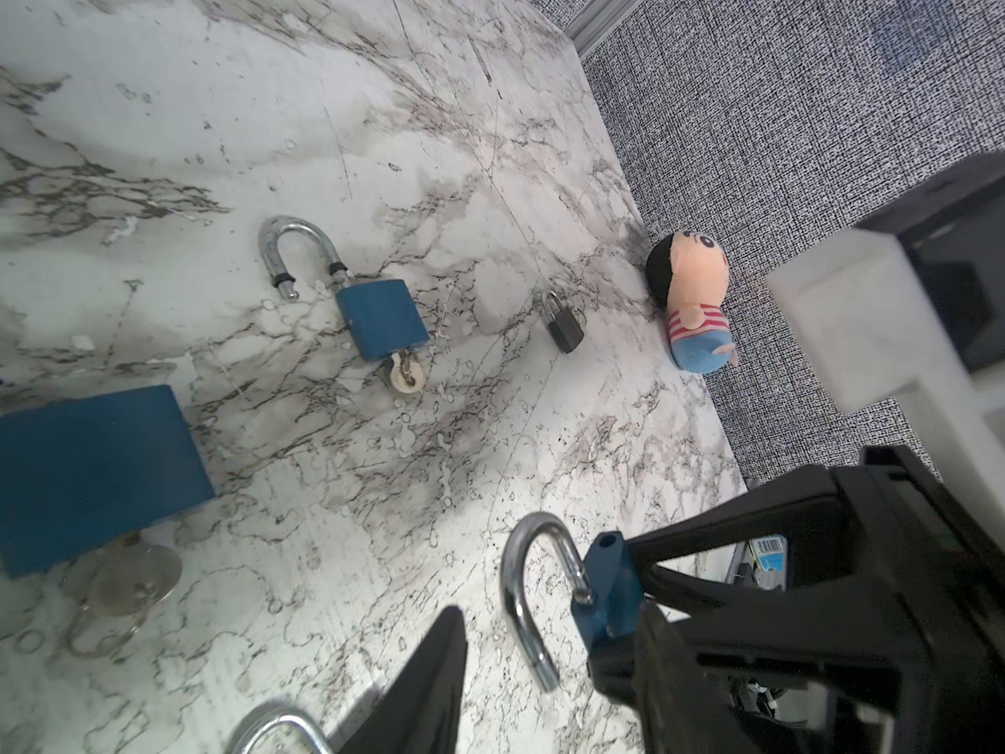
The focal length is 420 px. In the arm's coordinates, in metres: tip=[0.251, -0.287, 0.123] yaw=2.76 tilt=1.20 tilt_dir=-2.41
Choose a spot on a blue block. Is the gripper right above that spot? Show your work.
Blue block: at (85, 469)
Where the gripper would land: (545, 630)
Error right in the picture ≈ -0.079 m
Error up in the picture ≈ 0.039 m
Picture right, in the arm's axes = (cos(yaw), sin(yaw)) = (cos(2.76), sin(2.76)) = (-0.928, 0.372)
Picture up, in the arm's axes = (-sin(yaw), cos(yaw)) = (-0.372, -0.928)
Move = error right * picture right + error up * picture up = -0.079 * (-0.928, 0.372) + 0.039 * (-0.372, -0.928) = (0.059, -0.066) m
Target = tip + move = (0.251, -0.287) + (0.059, -0.066) = (0.310, -0.353) m
Distance to move = sqrt(0.059^2 + (-0.066)^2) = 0.089 m
Lined up (within 0.02 m)? 0.089 >= 0.02, so no
